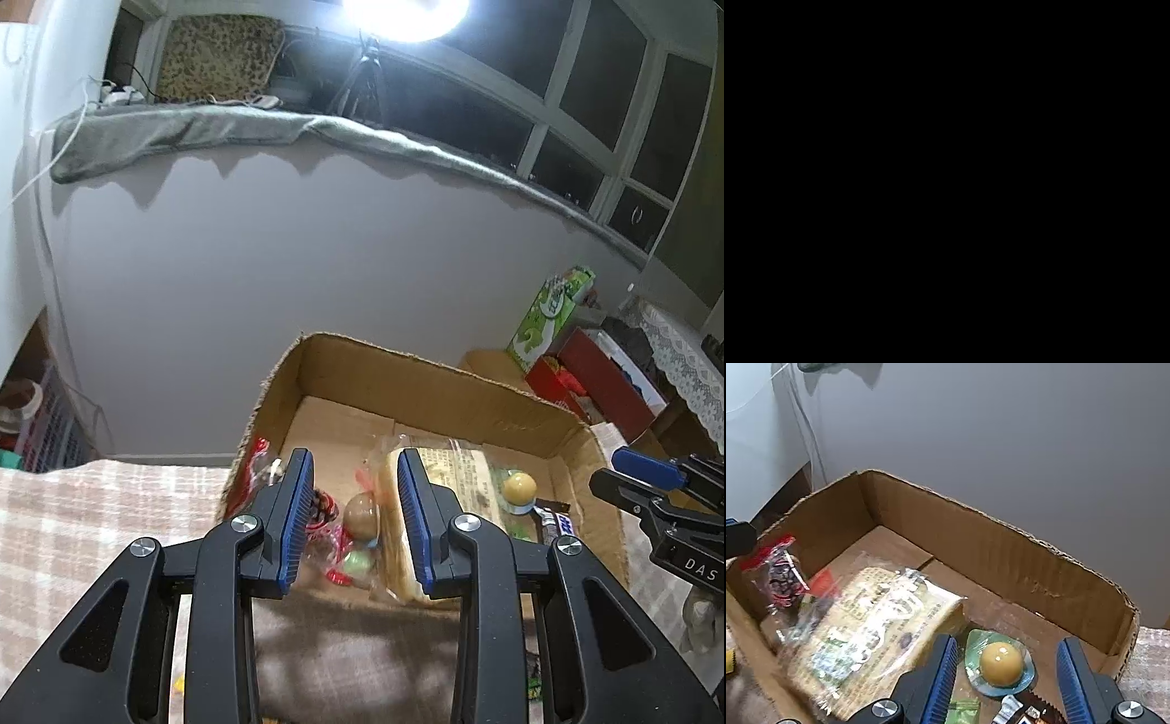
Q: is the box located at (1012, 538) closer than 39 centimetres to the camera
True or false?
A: true
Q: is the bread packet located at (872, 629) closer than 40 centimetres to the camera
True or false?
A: true
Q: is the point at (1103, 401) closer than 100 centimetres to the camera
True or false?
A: true
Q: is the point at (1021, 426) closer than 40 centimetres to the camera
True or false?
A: false
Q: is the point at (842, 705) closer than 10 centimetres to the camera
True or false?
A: false
